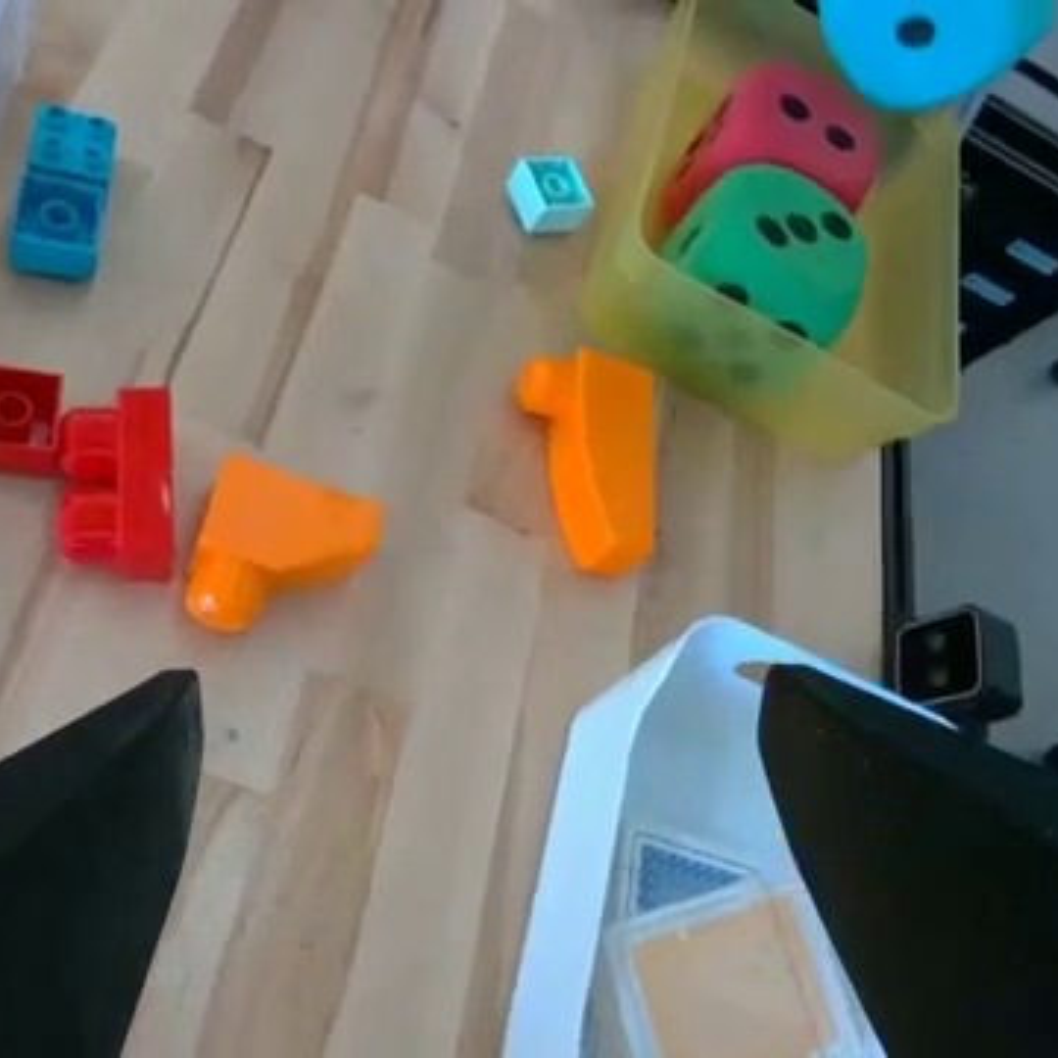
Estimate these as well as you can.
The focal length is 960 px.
**Of the red die at pixel <794, 121> or the orange block at pixel <586, 392>, which would a right-moving sweep hit last?**
the red die

**Trimming the picture from its right side, which would disappear sooner: the orange block at pixel <586, 392> or the red die at pixel <794, 121>?**
the red die

